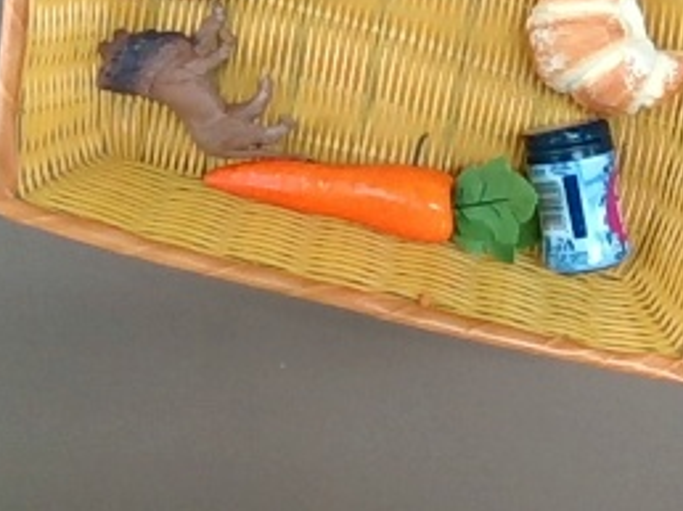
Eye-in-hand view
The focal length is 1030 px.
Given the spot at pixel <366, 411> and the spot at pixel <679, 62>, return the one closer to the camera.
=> the spot at pixel <679, 62>
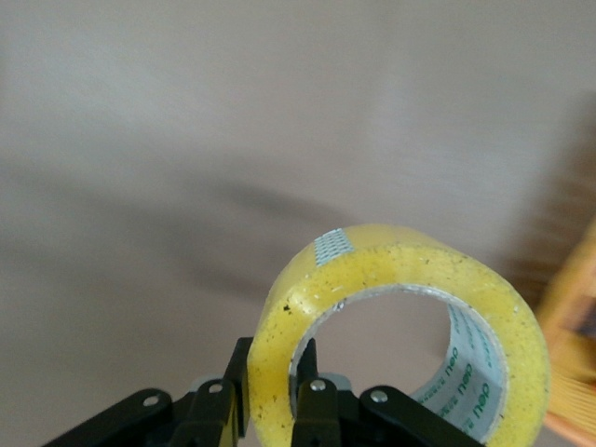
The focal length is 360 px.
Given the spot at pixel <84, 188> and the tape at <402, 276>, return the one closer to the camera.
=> the tape at <402, 276>
